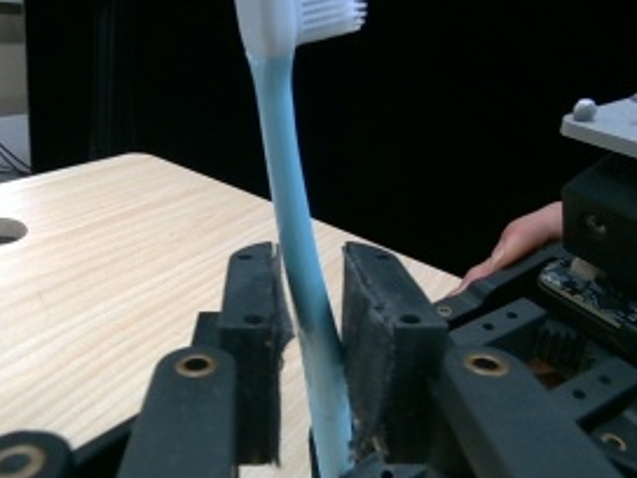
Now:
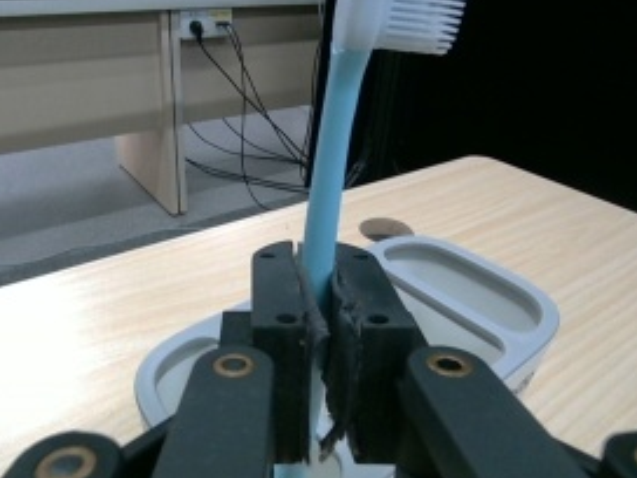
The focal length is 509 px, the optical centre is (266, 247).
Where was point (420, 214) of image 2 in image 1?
[47, 210]
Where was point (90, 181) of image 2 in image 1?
out of view
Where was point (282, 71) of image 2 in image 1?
out of view
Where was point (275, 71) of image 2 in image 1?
out of view
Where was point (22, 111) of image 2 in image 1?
out of view
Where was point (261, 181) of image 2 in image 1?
out of view
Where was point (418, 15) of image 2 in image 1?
moved
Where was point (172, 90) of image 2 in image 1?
out of view
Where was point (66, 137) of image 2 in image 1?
out of view
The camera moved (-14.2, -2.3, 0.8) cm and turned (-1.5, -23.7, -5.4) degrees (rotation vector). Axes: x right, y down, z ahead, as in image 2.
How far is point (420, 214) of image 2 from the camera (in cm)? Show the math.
In image 1: (47, 210)
Lens distortion: small
Corrected for the turn = (47, 210) rotated by (1.5, 23.7, 5.4) degrees = (274, 191)
Disparity in x = 274 − 420 = -146 px
Pixels from centre = 274 − 266 = 8 px
Depth = (focal length × move right − pixels from centre × move ahead) / disparity = (509 × (-14.2) − 8 × 0.8) / (-146) = (-7227.8 − 6.4) / (-146) = -7234.2 / (-146) = 49.5 cm
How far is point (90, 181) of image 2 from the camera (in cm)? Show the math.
In image 1: out of view, so can't triangulate
Estimated depth ≈ 200.5 cm
